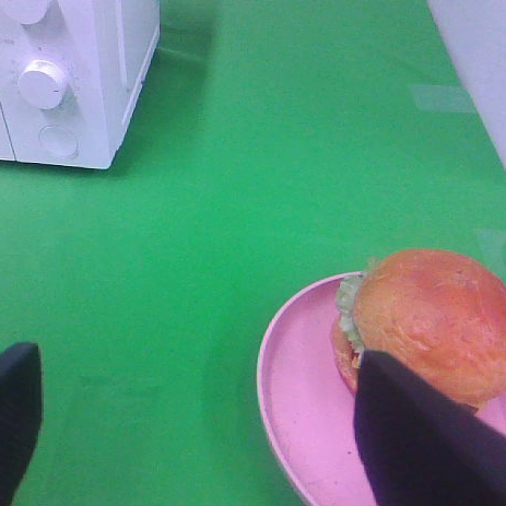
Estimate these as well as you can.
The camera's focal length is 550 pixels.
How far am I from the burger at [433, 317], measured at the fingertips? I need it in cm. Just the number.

22.4

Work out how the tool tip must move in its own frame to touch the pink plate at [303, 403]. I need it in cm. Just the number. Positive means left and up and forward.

(-7.1, -16.1, +20.4)

